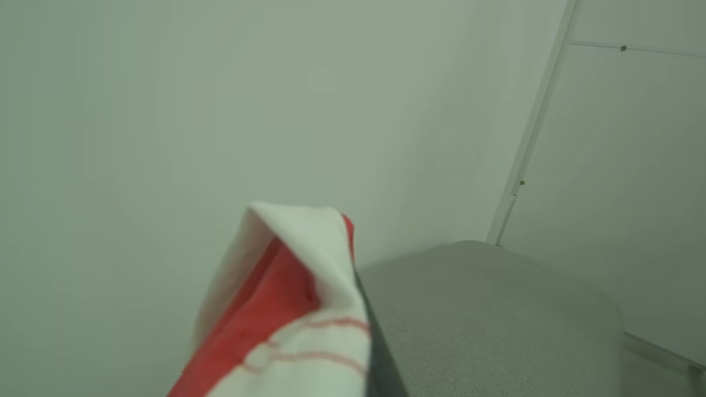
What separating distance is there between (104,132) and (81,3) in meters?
0.131

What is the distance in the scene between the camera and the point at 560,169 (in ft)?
5.732

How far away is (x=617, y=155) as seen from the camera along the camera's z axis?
5.515 feet

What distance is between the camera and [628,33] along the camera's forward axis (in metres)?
1.529

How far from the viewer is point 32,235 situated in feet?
1.196

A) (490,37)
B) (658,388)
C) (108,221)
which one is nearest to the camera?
(108,221)

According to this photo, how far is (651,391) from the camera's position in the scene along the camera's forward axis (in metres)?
1.411

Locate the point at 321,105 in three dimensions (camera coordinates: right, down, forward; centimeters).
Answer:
(-5.6, -16.6, 67.4)

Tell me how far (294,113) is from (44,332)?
47.4 centimetres

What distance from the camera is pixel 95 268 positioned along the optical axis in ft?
1.411

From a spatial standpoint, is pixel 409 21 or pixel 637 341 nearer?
pixel 409 21

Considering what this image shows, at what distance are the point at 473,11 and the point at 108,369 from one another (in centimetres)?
114.9

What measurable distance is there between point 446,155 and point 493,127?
388 millimetres

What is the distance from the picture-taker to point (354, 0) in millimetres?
652

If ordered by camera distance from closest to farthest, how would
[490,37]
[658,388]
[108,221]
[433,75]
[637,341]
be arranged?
[108,221]
[433,75]
[490,37]
[658,388]
[637,341]

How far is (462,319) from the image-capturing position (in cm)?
73.9

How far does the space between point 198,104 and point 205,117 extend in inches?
0.83

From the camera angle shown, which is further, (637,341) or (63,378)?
(637,341)

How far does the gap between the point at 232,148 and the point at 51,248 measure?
269mm

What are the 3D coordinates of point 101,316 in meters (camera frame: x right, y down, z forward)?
(-0.338, 0.159, 0.453)

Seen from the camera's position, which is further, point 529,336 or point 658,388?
point 658,388

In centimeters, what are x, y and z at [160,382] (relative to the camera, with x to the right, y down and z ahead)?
(-31.9, 30.8, 56.5)

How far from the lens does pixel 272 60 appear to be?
21.85 inches
